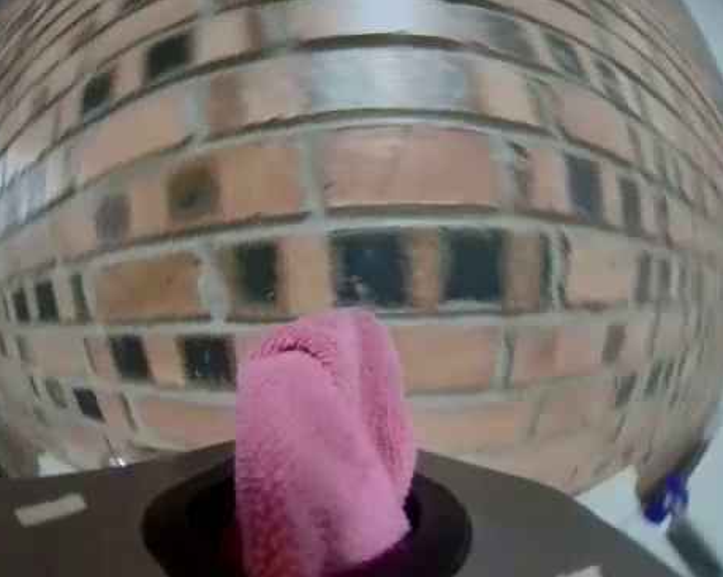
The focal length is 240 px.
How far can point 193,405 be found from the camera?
140 mm

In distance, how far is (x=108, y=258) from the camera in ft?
0.39

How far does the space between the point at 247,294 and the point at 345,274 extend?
0.206 feet

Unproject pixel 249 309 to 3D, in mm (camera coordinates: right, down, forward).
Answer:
(-71, 12, 139)

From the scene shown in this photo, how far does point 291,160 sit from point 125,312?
163 mm

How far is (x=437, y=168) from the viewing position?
14.6 cm

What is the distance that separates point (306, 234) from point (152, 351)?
144 millimetres

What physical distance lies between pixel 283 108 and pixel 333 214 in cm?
7.6

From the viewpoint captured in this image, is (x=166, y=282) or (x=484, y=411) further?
(x=484, y=411)

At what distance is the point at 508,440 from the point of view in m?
0.18

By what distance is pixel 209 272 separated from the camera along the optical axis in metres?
0.13

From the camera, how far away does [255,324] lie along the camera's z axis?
141mm

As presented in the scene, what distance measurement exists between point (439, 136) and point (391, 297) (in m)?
0.11

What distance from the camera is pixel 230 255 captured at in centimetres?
13.4

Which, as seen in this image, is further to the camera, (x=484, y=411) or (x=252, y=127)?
(x=484, y=411)

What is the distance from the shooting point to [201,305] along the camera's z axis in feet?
0.44

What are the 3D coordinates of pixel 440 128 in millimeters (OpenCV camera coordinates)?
(53, -103, 144)

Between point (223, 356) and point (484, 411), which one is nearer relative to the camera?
point (223, 356)

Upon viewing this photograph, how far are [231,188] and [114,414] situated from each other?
0.762ft

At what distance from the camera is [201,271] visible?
0.13m

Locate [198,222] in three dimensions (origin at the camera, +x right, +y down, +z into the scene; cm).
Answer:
(-10.1, -4.6, 12.9)
